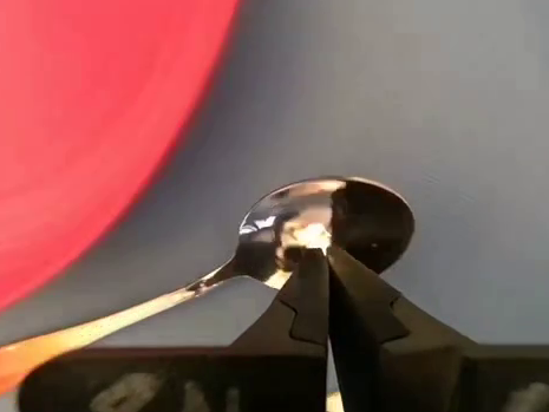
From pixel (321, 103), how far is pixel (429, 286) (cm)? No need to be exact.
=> 7
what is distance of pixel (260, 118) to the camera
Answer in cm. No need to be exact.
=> 13
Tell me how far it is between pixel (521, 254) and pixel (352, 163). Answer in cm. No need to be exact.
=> 6
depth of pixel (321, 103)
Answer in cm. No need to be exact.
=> 12
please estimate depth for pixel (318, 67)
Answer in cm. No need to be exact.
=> 12
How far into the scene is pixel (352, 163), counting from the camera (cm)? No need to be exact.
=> 12
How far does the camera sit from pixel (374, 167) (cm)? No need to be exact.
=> 12
